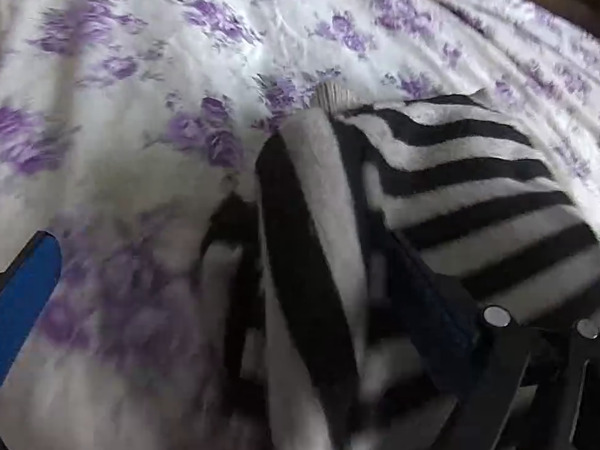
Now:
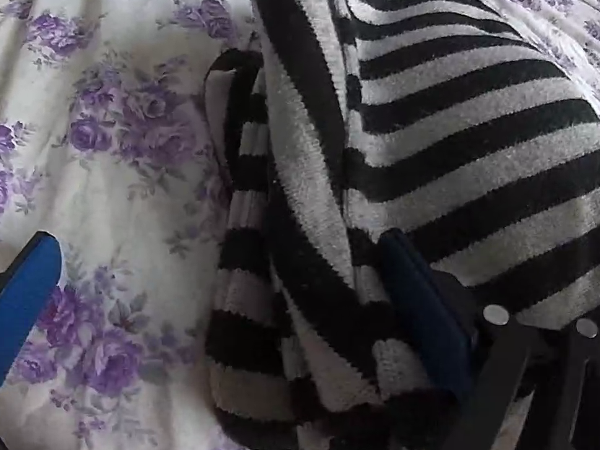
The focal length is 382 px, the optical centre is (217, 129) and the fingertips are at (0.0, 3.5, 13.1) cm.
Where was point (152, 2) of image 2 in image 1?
[138, 101]
